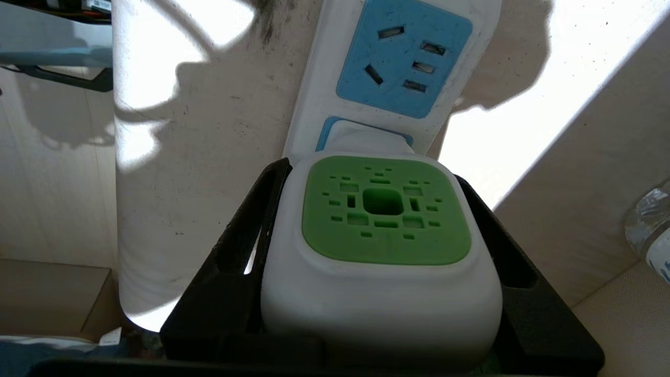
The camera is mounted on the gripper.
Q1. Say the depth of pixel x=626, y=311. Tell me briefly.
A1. Approximately 0.249 m.

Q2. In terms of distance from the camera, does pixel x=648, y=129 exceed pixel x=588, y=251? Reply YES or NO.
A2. NO

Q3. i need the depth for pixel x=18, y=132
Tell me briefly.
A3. 0.929 m, roughly.

